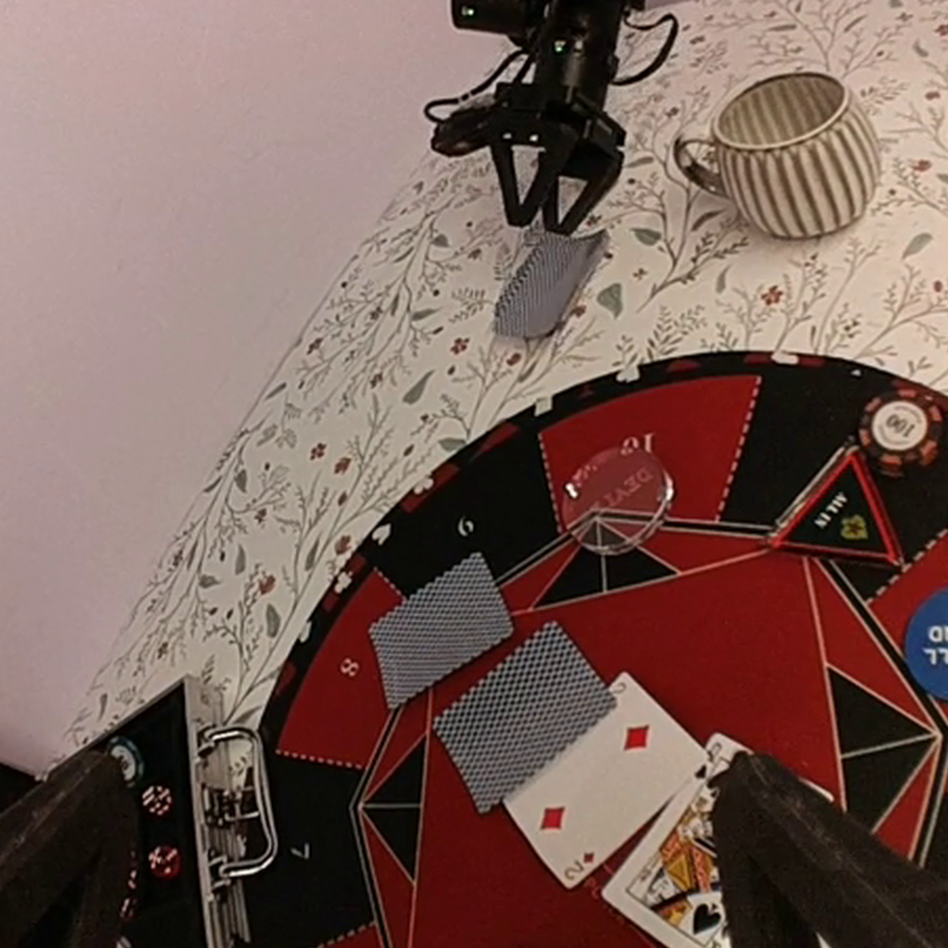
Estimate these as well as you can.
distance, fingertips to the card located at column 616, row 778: 226 millimetres.
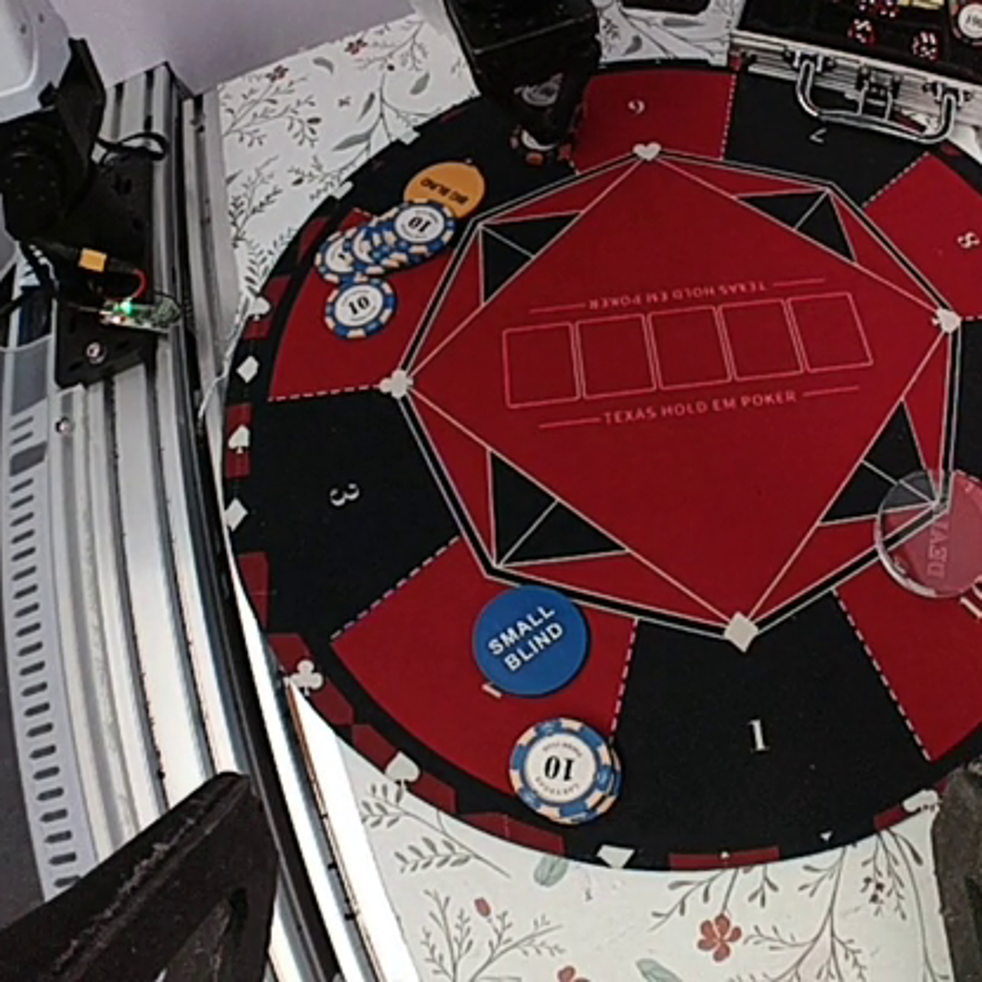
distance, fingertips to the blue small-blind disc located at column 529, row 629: 243 millimetres.
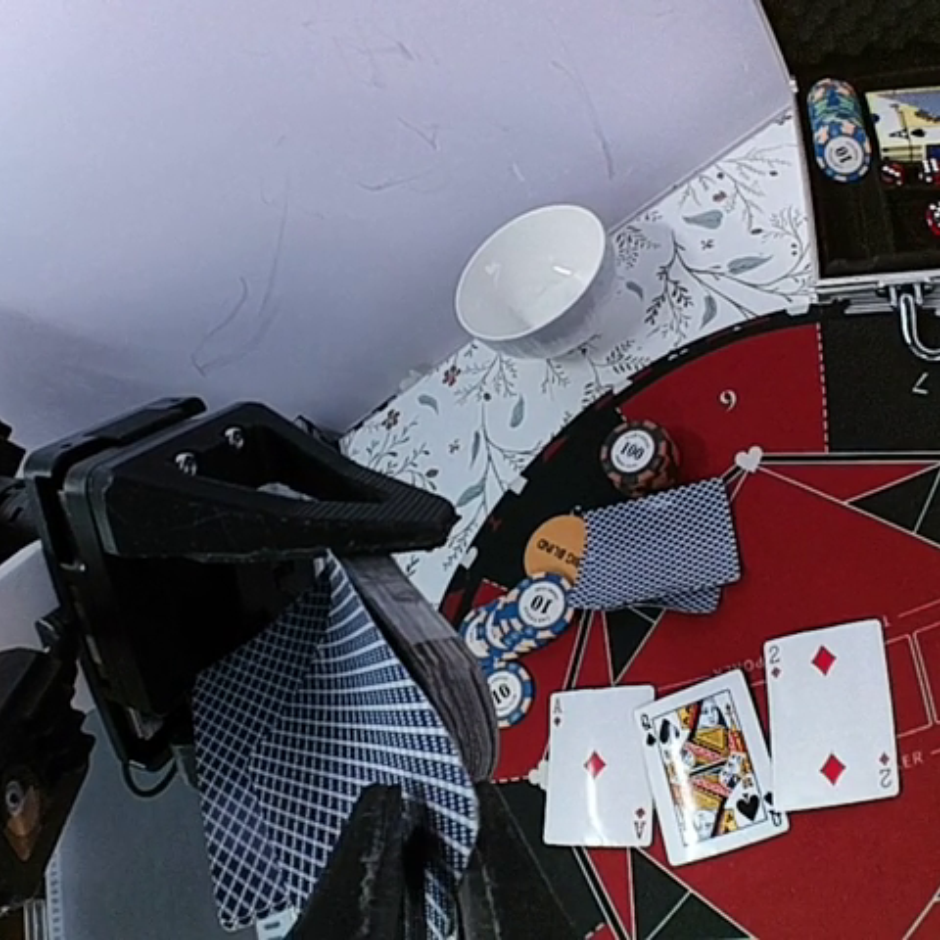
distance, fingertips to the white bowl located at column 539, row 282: 425 millimetres.
